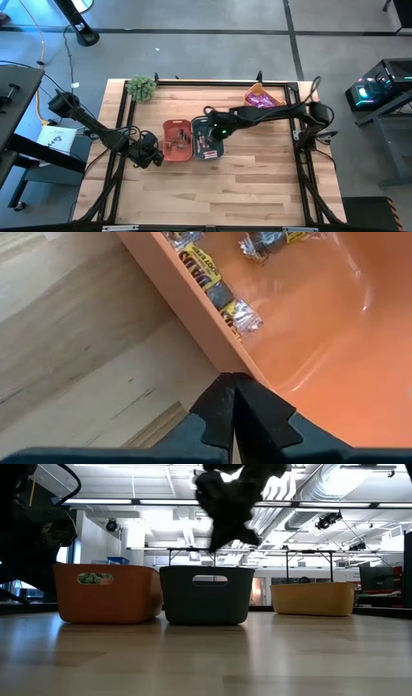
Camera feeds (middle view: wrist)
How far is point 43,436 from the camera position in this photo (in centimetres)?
12.3

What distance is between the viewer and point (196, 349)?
0.151 meters

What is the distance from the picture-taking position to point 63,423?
12.6 cm

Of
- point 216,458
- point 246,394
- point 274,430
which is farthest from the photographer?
point 246,394

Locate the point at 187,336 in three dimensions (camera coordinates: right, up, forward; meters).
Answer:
(-0.009, 0.006, 0.150)

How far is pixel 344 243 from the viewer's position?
0.193 m

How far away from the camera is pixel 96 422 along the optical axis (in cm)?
13.1

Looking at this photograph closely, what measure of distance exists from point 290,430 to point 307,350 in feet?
0.391

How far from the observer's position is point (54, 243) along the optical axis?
13.1 cm

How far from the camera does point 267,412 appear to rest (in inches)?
2.93

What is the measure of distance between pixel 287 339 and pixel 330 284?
0.161 feet

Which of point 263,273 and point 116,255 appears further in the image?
point 263,273

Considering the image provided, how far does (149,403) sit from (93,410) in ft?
0.080

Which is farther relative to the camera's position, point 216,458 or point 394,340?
point 394,340

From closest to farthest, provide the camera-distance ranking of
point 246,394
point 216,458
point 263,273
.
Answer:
point 216,458, point 246,394, point 263,273

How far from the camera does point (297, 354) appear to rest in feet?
0.567

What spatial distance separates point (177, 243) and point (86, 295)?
0.159 ft

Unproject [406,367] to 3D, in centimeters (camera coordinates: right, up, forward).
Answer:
(10.8, -1.0, 16.1)

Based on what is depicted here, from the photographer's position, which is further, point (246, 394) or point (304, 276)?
point (304, 276)

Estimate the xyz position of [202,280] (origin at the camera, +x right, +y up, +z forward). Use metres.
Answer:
(-0.002, 0.033, 0.144)

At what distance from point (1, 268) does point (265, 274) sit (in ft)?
0.413

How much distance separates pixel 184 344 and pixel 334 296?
0.103m

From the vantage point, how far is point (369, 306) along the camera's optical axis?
0.644 feet
